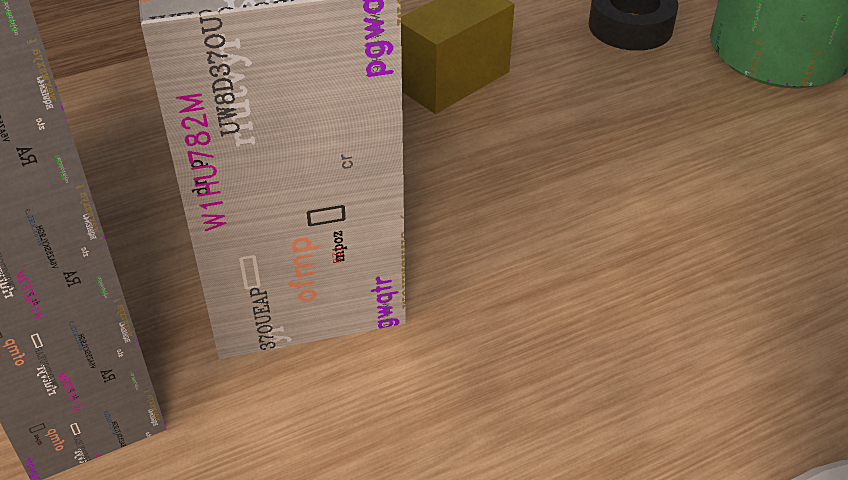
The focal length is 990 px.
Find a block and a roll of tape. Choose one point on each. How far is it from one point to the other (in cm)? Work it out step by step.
Block: pixel (454, 49), depth ≈ 55.6 cm
Roll of tape: pixel (632, 26), depth ≈ 61.1 cm
Difference across the image ≈ 11.5 cm
Depth difference = 61.1 − 55.6 = 5.5 cm
Distance = √(difference across the image² + depth difference²) = √(11.5² + 5.5²) = 12.7 cm
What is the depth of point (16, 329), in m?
0.346
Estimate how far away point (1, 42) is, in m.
0.277
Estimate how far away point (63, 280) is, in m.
0.342
